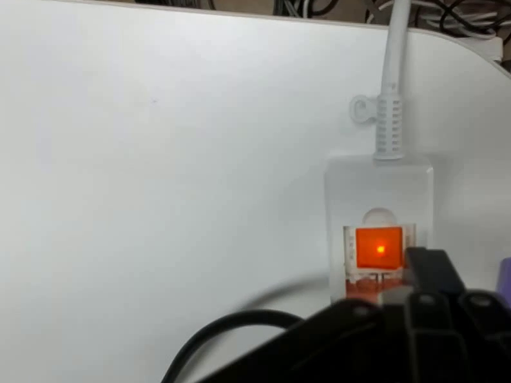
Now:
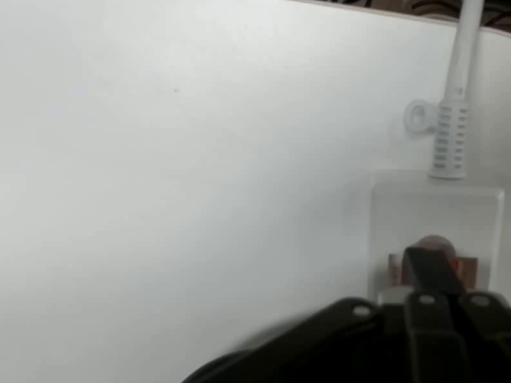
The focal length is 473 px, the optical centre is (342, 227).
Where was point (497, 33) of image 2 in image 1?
[424, 32]
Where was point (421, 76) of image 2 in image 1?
[362, 74]
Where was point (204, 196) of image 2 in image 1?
[185, 190]
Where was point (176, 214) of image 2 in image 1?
[162, 207]
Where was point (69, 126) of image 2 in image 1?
[62, 137]
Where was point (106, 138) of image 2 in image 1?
[95, 145]
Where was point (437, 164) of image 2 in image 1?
[379, 148]
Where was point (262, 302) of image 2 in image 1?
[243, 278]
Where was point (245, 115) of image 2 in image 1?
[214, 117]
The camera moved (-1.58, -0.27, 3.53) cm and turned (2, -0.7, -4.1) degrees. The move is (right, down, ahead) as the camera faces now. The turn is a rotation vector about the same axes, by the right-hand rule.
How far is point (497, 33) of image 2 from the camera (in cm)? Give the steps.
Same point in image 1: (424, 32)
Lens distortion: small
Without the rotation = (424, 32) rotated by (-2, 0.7, 4.1) degrees = (442, 57)
Shift in x = 442 - 497 = -55 px
Pixels from centre = 442 - 342 = 100 px
Depth = (focal length * move right - pixels from centre * move ahead) / shift = (473 * (-1.58) - 100 * 3.53) / (-55) = (-747.34 - 353) / (-55) = -1100.34 / (-55) = 20.0 cm
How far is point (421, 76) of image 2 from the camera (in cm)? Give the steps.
Same point in image 1: (362, 74)
Lens distortion: small
Without the rotation = (362, 74) rotated by (-2, 0.7, 4.1) degrees = (378, 94)
Shift in x = 378 - 421 = -43 px
Pixels from centre = 378 - 342 = 36 px
Depth = (focal length * move right - pixels from centre * move ahead) / shift = (473 * (-1.58) - 36 * 3.53) / (-43) = (-747.34 - 127.08) / (-43) = -874.42 / (-43) = 20.3 cm
